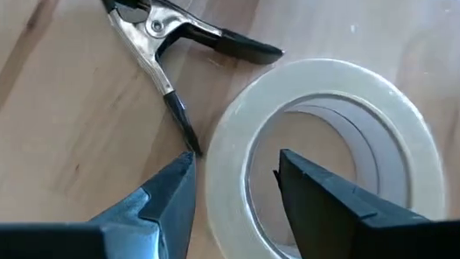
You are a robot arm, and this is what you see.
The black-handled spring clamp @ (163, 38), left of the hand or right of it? left
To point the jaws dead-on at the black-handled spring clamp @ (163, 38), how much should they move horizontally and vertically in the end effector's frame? left: 0.035 m / up: 0.041 m
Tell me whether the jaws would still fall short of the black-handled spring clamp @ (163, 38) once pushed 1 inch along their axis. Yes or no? yes
